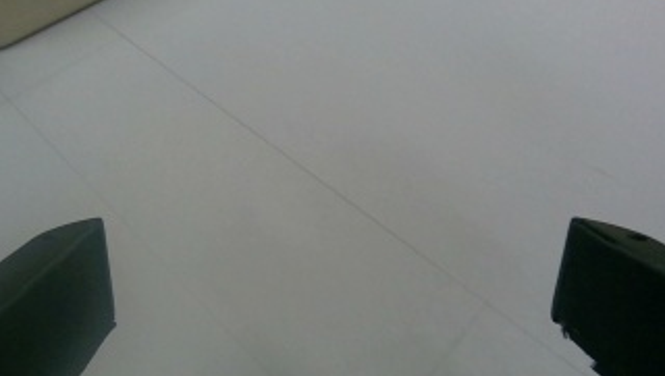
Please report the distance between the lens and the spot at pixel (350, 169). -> Estimated at 25.8cm.
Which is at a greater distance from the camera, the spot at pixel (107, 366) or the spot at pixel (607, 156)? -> The spot at pixel (607, 156) is more distant.
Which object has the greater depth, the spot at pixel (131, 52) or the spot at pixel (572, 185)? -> The more distant is the spot at pixel (131, 52).
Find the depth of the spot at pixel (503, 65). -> 31.5cm, roughly.
